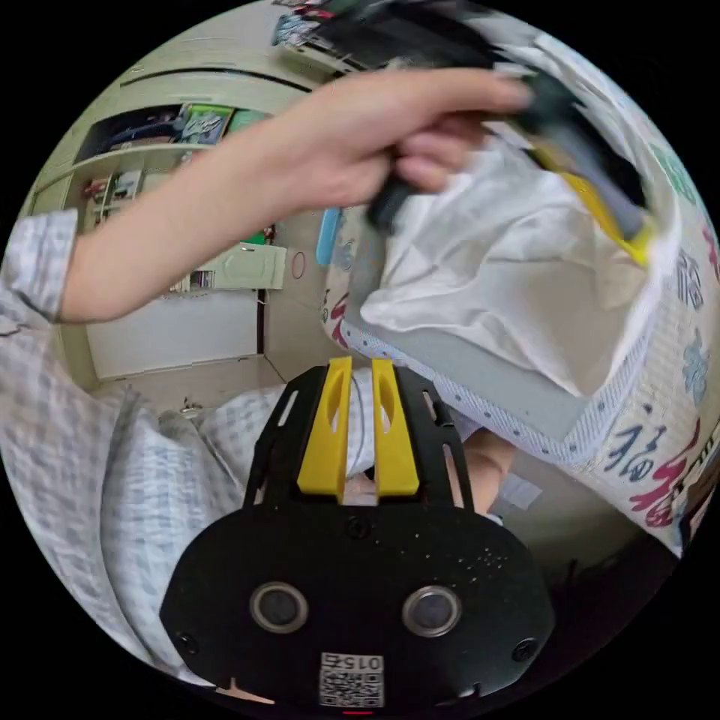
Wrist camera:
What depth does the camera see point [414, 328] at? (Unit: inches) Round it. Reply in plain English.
Point [414, 328] lies at roughly 11 in from the camera.
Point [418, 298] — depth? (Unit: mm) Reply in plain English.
Point [418, 298] has a depth from the camera of 273 mm.
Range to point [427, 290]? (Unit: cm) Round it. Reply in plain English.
Looking through the camera, point [427, 290] is about 26 cm away.
